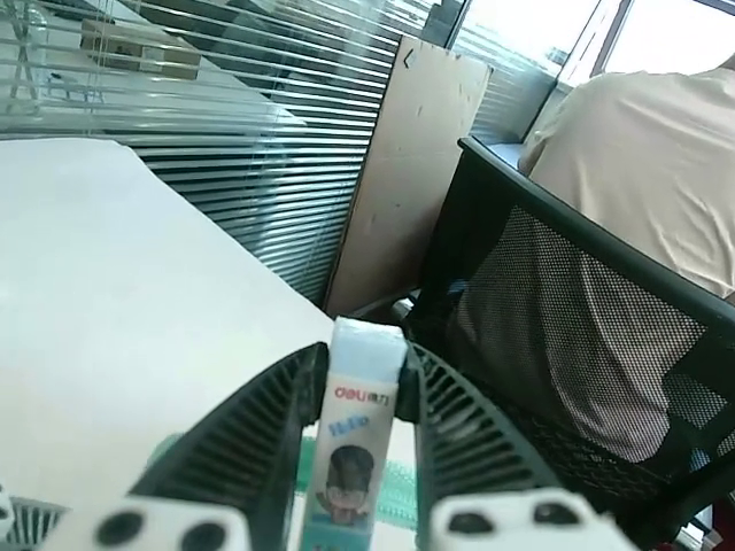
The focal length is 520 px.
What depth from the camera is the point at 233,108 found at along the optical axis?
83.4 centimetres

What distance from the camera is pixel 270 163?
0.966 metres

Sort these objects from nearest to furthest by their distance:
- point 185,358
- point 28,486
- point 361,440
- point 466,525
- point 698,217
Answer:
1. point 466,525
2. point 361,440
3. point 28,486
4. point 185,358
5. point 698,217

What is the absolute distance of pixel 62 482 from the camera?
290 mm

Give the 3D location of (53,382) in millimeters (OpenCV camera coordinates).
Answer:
(-208, 69, 333)

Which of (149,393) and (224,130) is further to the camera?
(224,130)

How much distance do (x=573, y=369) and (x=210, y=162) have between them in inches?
25.36

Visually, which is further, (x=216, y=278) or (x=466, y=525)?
(x=216, y=278)

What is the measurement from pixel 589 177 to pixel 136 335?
2.034ft

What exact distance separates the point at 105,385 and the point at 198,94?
551 millimetres

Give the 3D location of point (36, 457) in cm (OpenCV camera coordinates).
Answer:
(-19.4, 10.3, 29.4)

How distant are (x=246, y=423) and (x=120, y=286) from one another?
36.7 centimetres

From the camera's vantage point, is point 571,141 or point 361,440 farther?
point 571,141

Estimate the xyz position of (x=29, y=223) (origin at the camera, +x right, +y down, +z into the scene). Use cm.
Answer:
(-29.0, -4.4, 43.3)

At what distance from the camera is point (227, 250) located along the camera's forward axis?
51.3 cm

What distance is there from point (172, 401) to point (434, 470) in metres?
0.313

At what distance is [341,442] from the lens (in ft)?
0.419

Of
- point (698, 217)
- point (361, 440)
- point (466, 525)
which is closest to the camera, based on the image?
point (466, 525)

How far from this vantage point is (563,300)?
0.714 meters

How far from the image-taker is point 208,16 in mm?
724

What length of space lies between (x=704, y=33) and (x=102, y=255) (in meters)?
2.297

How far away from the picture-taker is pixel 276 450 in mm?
95

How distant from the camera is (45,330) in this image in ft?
1.182
